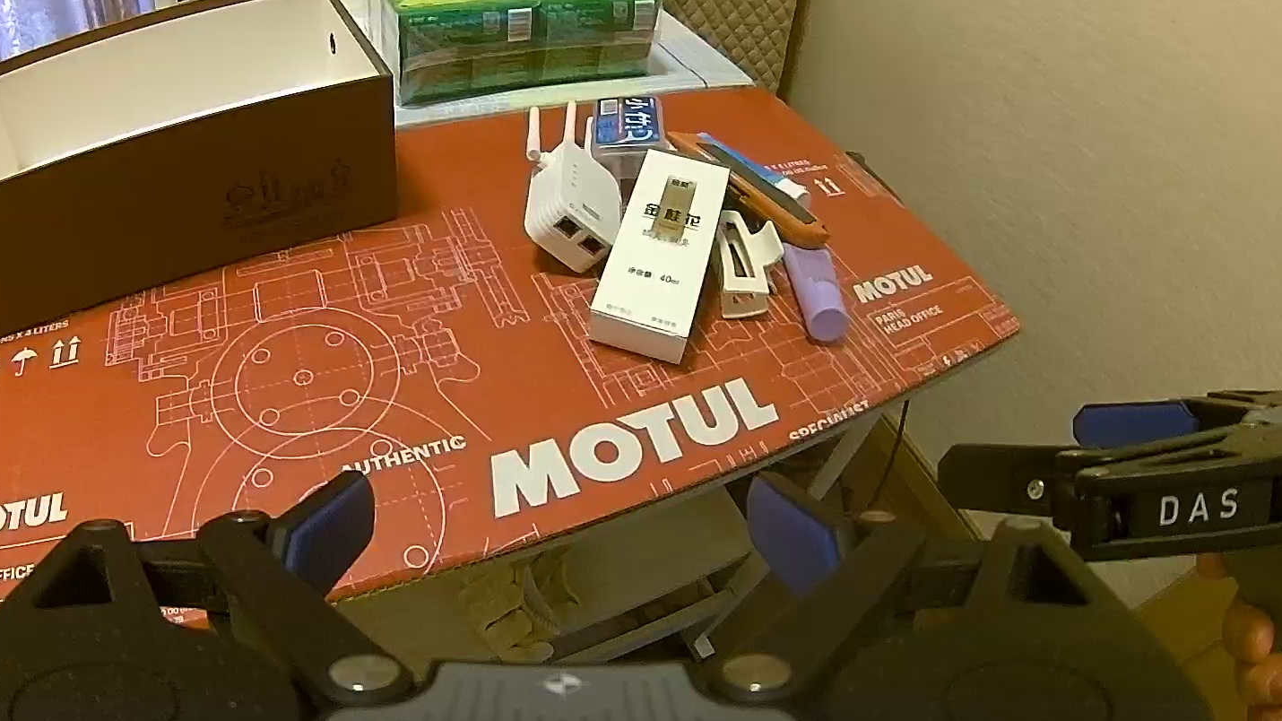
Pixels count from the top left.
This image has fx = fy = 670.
- lens-to-purple tube located at (808, 268) distance: 449 millimetres
- true width of the small white box located at (644, 304): 58 millimetres
- farther from lens, the white clip located at (743, 256) or the small white box located at (644, 304): The white clip
